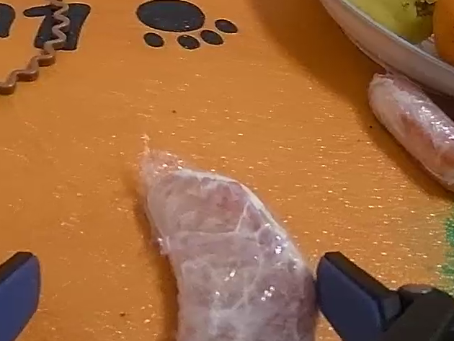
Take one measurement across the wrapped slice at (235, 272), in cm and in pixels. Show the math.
True size: about 3.8 cm
Opposite edges: (176, 284), (305, 260)
Size in the image = sqrt((305 - 176)^2 + (284 - 260)^2) = 131 px
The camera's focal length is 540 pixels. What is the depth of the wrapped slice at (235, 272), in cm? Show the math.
Distance = focal length * true size / size in the image = 540 * 3.8 / 131 = 15.7 cm
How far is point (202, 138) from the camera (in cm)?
22.2
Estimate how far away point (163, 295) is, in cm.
16.9
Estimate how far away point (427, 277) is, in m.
0.189
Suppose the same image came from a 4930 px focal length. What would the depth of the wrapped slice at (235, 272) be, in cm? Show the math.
Distance = focal length * true size / size in the image = 4930 * 3.8 / 131 = 143.0 cm
